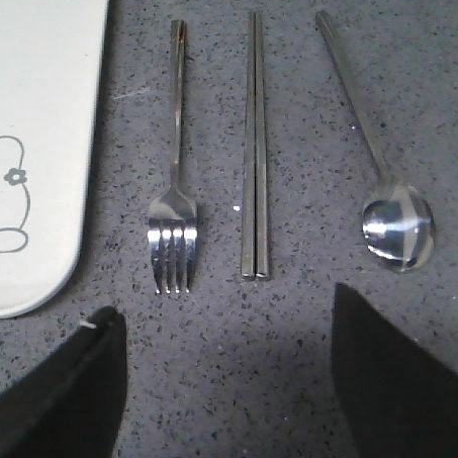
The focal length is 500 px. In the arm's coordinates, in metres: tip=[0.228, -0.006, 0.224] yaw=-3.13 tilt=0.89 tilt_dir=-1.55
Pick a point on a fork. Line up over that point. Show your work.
Fork: pixel (172, 210)
Spot straight below the gripper: (240, 413)
Error right in the picture ~ -0.032 m
Error up in the picture ~ 0.095 m
Picture right, in the arm's axes = (cos(yaw), sin(yaw)) = (cos(-3.13), sin(-3.13)) = (-1.000, -0.012)
Picture up, in the arm's axes = (-sin(yaw), cos(yaw)) = (0.012, -1.000)
Move = error right * picture right + error up * picture up = -0.032 * (-1.000, -0.012) + 0.095 * (0.012, -1.000) = (0.033, -0.095) m
New position = tip + move = (0.228, -0.006) + (0.033, -0.095) = (0.261, -0.101) m
Distance to move = sqrt(0.033**2 + (-0.095)**2) = 0.101 m
Lined up to begin with (within 0.02 m)? 0.101 >= 0.02, so no
